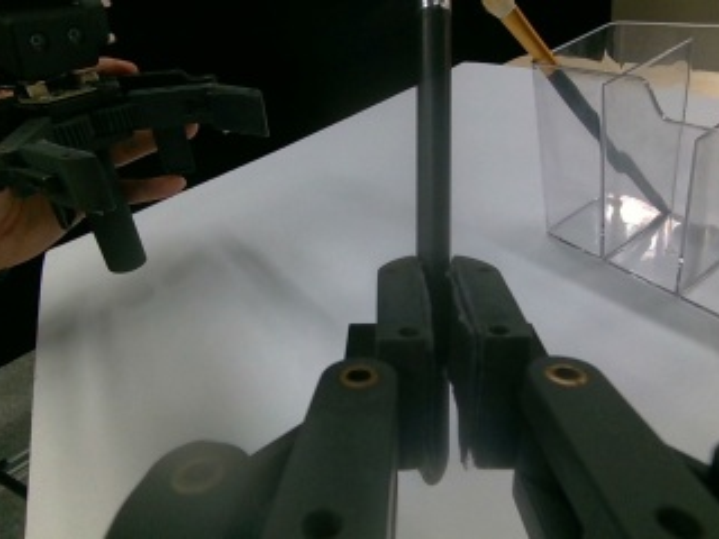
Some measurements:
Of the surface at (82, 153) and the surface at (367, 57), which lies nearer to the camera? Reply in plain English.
The nearer one is the surface at (82, 153).
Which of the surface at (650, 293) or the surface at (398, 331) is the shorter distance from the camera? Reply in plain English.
The surface at (398, 331), it seems.
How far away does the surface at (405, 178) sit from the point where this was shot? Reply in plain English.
That's 0.382 metres.
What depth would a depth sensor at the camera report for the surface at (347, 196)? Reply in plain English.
Its depth is about 0.387 metres.
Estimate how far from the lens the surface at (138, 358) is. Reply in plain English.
The camera is 0.299 metres from the surface at (138, 358).
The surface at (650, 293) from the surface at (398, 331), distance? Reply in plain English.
It's about 0.196 metres.
